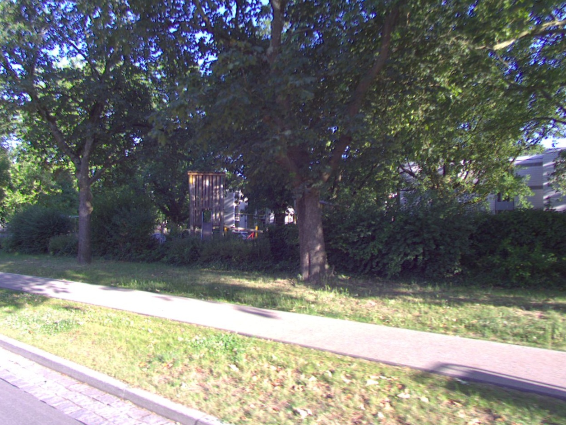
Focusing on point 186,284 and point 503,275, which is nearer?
point 503,275

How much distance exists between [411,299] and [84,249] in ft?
39.4

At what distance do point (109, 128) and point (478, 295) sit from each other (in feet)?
49.0

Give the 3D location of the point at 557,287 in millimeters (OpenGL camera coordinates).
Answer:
(4890, -1316, -8438)

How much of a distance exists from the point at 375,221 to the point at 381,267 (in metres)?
0.95

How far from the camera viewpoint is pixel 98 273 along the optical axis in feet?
42.6

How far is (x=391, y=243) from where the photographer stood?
9803 millimetres

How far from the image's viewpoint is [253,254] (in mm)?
12749

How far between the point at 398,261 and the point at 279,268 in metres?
3.28

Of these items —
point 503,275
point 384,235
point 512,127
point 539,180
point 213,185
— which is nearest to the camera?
point 503,275

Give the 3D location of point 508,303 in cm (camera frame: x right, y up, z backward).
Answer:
(340, -134, -709)

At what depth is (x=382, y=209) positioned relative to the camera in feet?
33.9

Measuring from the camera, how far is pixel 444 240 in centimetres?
954

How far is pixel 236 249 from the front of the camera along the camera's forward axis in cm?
1293

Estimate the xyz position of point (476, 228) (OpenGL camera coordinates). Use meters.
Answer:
(3.78, -0.30, -9.14)

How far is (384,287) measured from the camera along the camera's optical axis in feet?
29.4

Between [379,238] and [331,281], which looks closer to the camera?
[331,281]

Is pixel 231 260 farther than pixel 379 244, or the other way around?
pixel 231 260

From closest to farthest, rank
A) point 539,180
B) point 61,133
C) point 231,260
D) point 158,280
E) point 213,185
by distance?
point 158,280 < point 231,260 < point 61,133 < point 213,185 < point 539,180

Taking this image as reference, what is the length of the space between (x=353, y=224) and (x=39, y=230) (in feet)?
56.0

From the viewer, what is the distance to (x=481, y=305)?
7.13 m

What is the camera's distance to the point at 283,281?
389 inches

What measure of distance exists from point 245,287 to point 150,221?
306 inches
